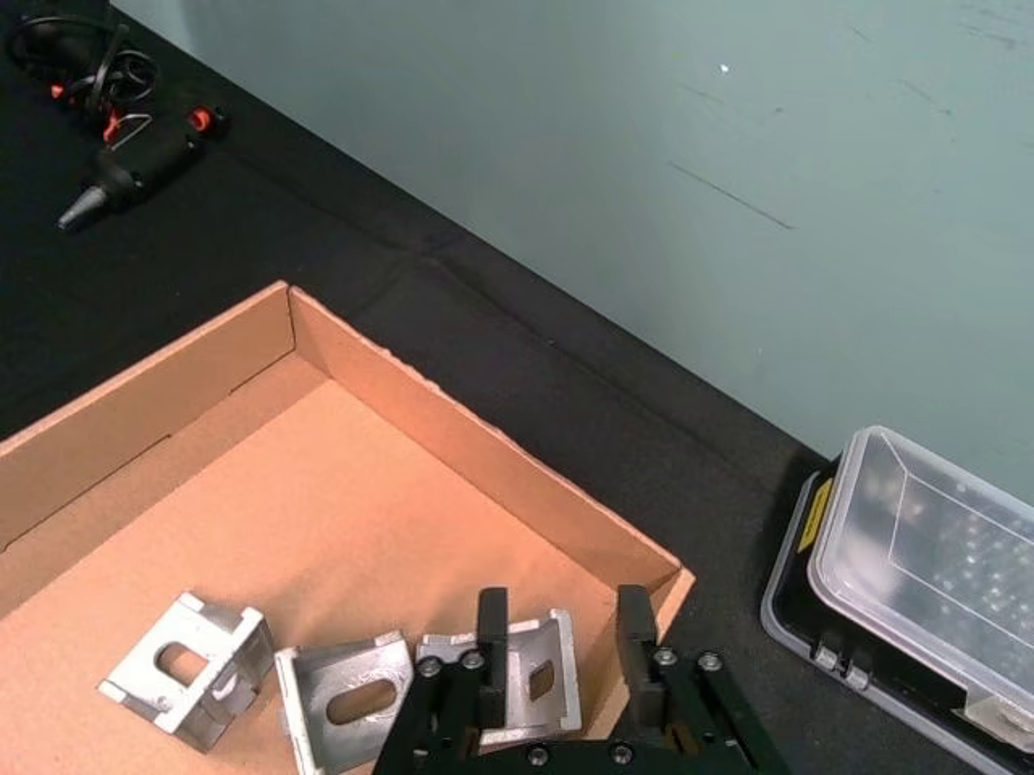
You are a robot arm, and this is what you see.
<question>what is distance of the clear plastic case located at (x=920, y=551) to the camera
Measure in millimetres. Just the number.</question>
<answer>234</answer>
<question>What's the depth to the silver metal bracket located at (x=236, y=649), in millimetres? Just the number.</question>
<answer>171</answer>
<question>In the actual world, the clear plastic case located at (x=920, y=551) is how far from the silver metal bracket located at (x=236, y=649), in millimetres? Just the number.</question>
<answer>234</answer>
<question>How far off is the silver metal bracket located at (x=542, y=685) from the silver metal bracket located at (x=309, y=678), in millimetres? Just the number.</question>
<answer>73</answer>
